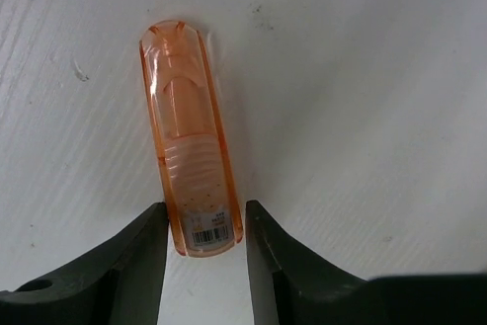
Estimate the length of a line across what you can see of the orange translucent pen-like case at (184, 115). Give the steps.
Actual size ≈ 8.2 cm
Edge pixels: (166, 22), (212, 255)
Apparent size = √((212 - 166)² + (255 - 22)²) = 237 px
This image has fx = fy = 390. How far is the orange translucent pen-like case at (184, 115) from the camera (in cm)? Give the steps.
Distance = focal length · actual size / apparent size = 390 · 8.2 / 237 = 13.5 cm
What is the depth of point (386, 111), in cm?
14.5
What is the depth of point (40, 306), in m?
0.047
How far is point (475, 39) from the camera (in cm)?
13.8
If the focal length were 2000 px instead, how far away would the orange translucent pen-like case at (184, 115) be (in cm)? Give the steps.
Distance = focal length · actual size / apparent size = 2000 · 8.2 / 237 = 69.2 cm
